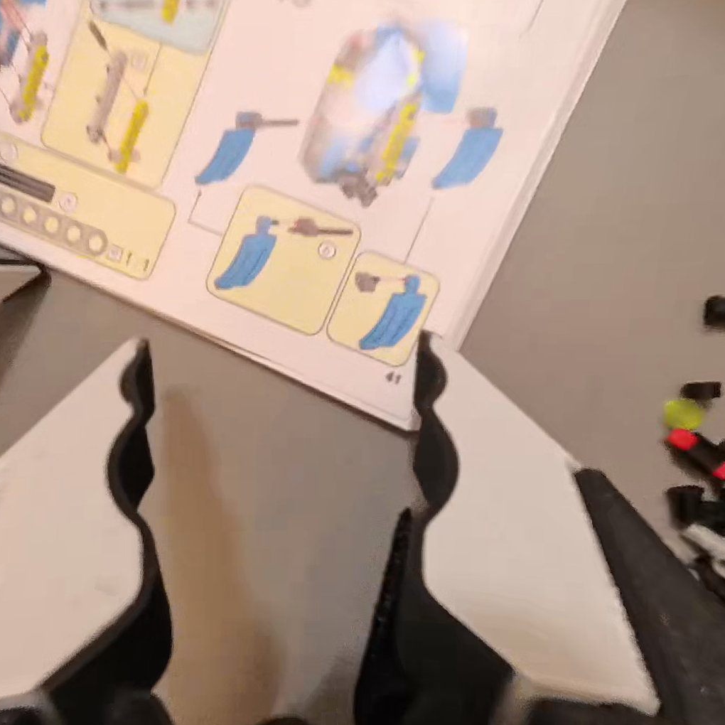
In the actual world, the surface at (288,565) is how far from the surface at (94,29)? Reply in plain English.
From the surface at (288,565) to the surface at (94,29) it is 165 mm.
Is it the surface at (79,458) or the surface at (288,565) that's farther from the camera? Reply in plain English.
Comparing the surface at (79,458) with the surface at (288,565), the object at greater depth is the surface at (288,565).
Compare the depth of the surface at (23,229) and the surface at (463,403). Which is farther? Reply in plain English.
Comparing the surface at (23,229) with the surface at (463,403), the object at greater depth is the surface at (23,229).
